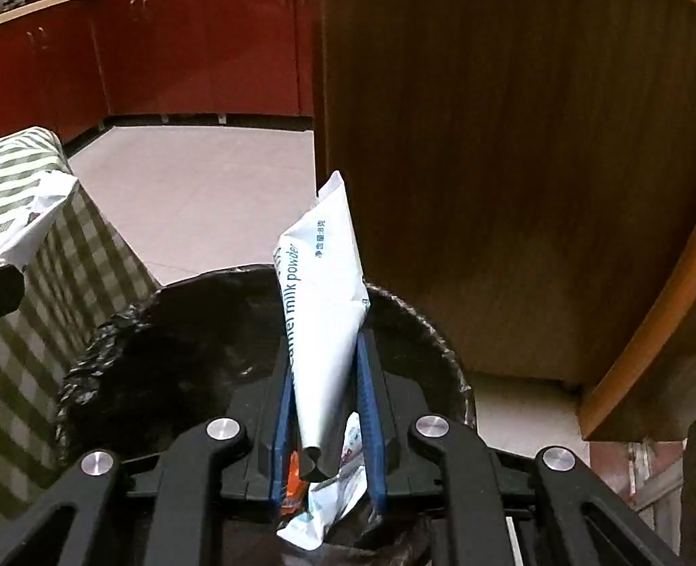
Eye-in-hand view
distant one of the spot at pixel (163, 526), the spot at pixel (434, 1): the spot at pixel (434, 1)
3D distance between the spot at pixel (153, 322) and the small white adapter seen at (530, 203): no small white adapter visible
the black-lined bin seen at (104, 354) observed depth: 21.6 cm
